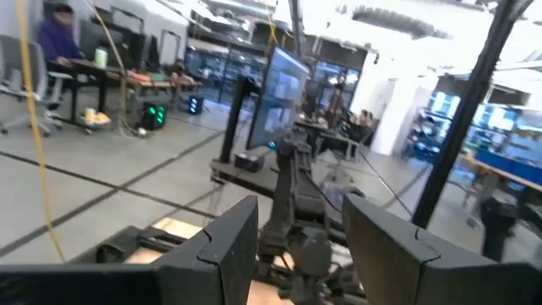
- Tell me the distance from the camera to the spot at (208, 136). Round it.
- 5.2 metres
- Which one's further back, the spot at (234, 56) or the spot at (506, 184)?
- the spot at (234, 56)
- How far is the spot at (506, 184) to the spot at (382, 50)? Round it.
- 3.0 metres
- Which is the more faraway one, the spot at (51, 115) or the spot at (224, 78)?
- the spot at (224, 78)
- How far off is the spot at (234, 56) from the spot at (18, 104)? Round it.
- 3.5 metres
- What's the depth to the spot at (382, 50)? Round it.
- 5.1 metres
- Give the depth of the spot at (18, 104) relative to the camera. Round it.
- 3.9 metres
